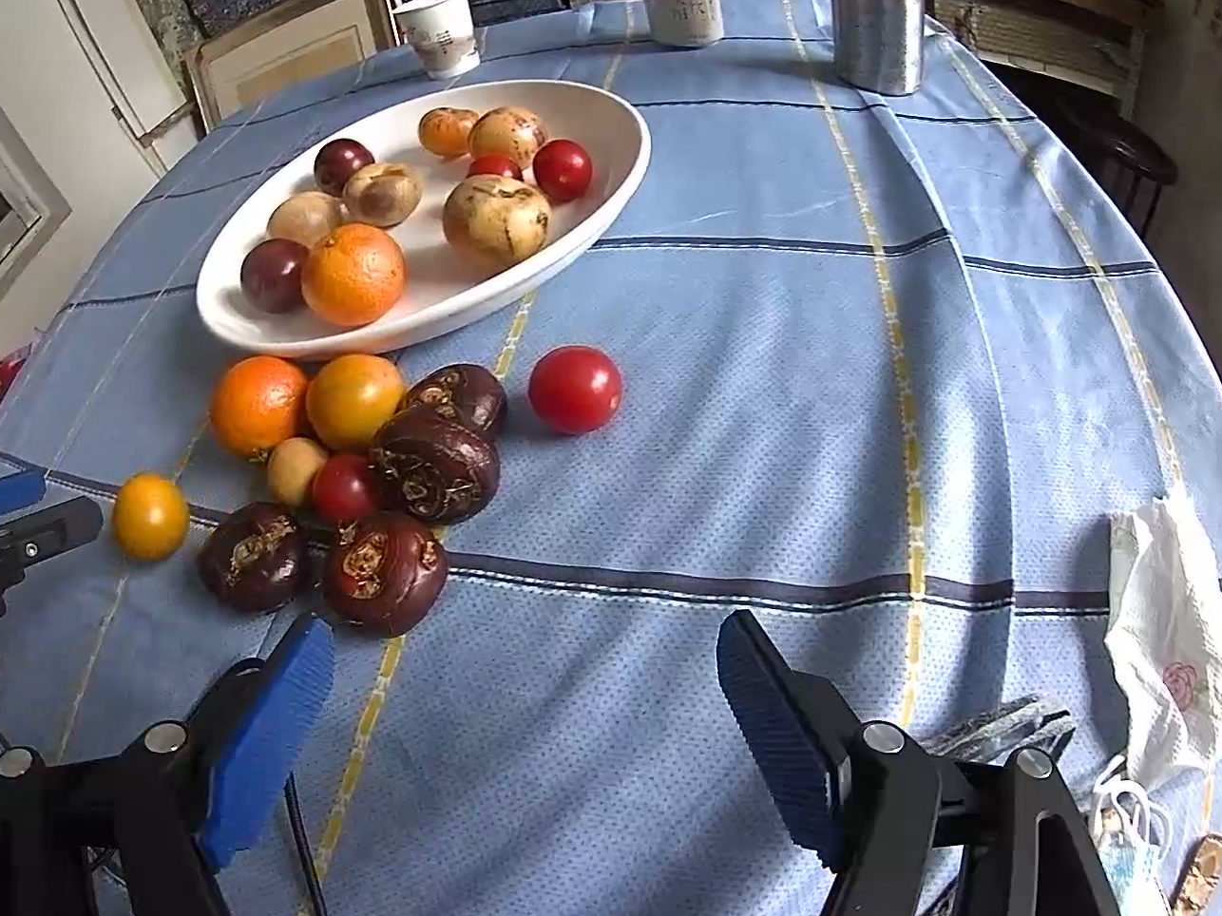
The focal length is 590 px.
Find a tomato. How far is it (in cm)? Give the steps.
Location: (574, 385)
Opposite edges: (528, 390), (621, 390)
Span in the image = 621 − 528 = 93 px
True span ≈ 3.2 cm
Depth = focal length × true span ÷ span in the image = 590 × 3.2 ÷ 93 = 20.3 cm
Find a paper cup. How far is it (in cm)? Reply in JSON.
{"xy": [437, 20], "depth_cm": 41.5}
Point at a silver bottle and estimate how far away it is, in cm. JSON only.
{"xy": [896, 41], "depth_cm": 26.5}
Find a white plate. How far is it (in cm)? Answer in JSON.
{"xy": [596, 114], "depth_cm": 29.2}
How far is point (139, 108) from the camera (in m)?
1.097
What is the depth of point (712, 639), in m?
0.156
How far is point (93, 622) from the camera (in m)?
0.221
